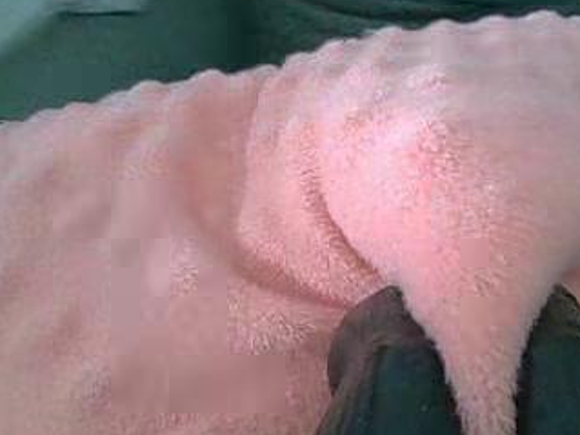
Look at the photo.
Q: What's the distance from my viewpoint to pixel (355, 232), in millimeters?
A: 98
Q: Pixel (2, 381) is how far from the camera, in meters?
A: 0.116
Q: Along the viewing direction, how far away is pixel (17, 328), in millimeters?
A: 124
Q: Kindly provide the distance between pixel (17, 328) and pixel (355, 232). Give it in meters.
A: 0.059
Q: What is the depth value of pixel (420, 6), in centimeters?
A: 79.8
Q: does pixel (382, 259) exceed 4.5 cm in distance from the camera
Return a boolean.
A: true
